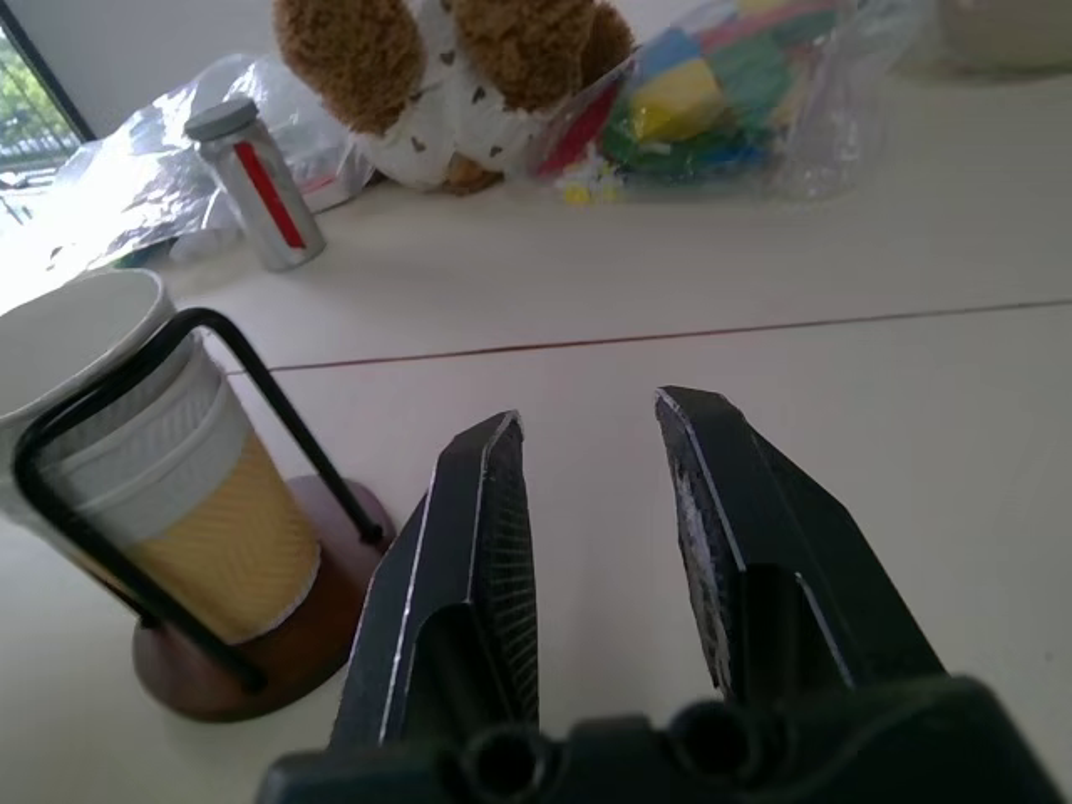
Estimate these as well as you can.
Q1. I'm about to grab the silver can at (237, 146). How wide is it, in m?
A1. 0.046 m.

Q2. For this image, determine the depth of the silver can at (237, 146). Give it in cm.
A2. 43.7 cm.

